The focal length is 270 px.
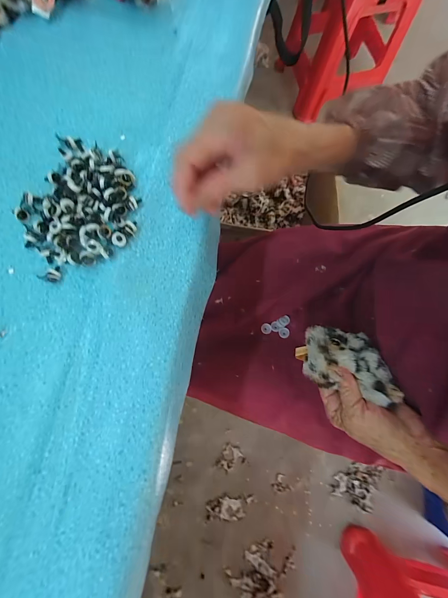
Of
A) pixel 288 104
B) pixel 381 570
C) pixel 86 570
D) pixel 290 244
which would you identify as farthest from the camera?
pixel 288 104

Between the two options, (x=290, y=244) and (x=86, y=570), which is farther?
(x=290, y=244)

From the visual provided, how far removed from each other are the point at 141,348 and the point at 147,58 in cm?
35.0

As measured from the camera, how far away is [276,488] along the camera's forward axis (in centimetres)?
92.0

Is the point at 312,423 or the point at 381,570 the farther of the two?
the point at 381,570

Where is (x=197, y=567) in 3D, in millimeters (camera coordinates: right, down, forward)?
(-86, 855, 892)

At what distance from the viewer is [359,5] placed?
79.9cm

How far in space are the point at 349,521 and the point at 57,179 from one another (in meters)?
1.238

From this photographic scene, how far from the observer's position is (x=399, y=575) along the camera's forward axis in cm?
80.7

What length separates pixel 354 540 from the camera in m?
0.908

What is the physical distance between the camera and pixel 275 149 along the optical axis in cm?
20.5

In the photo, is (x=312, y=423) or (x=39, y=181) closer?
(x=39, y=181)

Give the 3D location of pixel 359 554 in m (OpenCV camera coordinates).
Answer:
(0.423, 0.795, 0.874)

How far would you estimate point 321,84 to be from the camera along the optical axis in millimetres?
1080

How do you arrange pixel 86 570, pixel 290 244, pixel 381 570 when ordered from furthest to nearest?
pixel 381 570 → pixel 290 244 → pixel 86 570

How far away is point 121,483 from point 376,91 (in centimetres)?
43.1

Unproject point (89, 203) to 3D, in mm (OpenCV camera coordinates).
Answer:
(-139, -99, 269)

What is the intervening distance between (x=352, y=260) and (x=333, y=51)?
109.9 centimetres

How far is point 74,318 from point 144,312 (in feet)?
0.222

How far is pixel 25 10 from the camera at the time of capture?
31.6cm

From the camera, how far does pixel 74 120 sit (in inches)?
11.89

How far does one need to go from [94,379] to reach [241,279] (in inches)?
10.10

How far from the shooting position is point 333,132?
0.236 m
